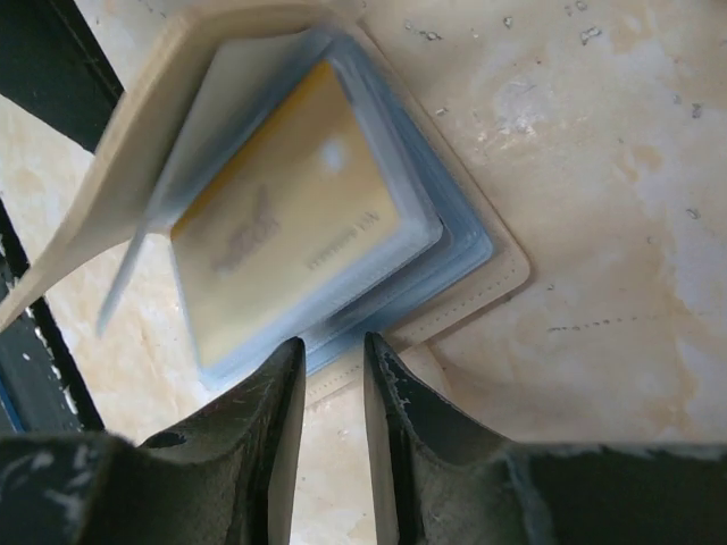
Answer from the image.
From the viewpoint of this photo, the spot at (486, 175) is 131 mm away.
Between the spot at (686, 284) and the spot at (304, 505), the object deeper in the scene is the spot at (304, 505).
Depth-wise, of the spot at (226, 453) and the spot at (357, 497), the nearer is the spot at (226, 453).
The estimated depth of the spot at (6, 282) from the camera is 259 mm.
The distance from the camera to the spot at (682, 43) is 106 mm.
